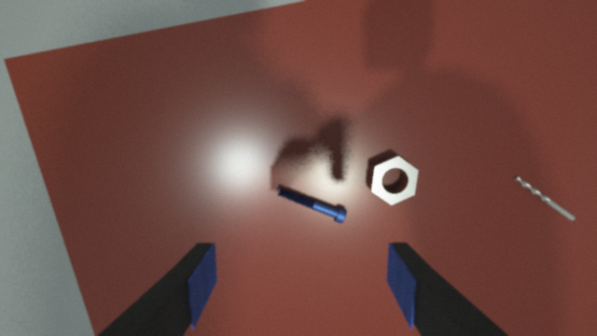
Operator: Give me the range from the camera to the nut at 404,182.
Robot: 22.8 cm
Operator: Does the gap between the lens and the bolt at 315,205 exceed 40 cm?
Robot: nope
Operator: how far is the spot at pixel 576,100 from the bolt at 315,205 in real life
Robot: 21.4 cm
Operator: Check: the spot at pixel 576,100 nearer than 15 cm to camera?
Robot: nope
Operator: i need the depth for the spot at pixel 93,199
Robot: 24.1 cm
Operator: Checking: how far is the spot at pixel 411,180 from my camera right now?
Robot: 22.1 cm
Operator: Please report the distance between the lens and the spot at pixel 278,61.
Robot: 22.3 cm
